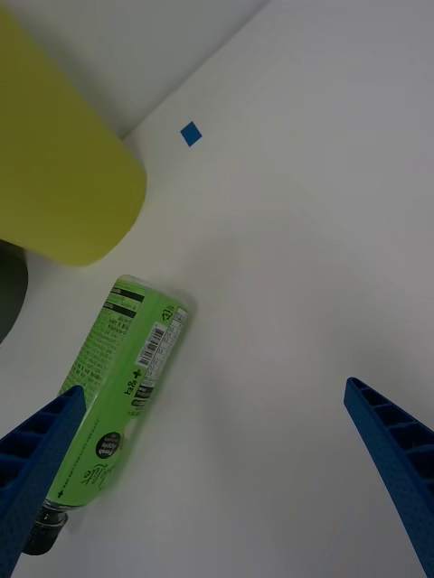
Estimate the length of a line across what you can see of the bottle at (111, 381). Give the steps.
Real size ≈ 20.7 cm
Opposite edges: (29, 554), (156, 289)
Size in pixels = √((156 − 29)² + (554 − 289)²) = 294 px
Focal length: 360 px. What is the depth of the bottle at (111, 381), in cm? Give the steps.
Depth = focal length × real size ÷ size in pixels = 360 × 20.7 ÷ 294 = 25.3 cm
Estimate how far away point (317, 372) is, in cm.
23.1
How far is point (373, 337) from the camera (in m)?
0.222
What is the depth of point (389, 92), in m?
0.290
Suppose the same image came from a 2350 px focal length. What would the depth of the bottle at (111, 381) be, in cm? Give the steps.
Depth = focal length × real size ÷ size in pixels = 2350 × 20.7 ÷ 294 = 165.5 cm
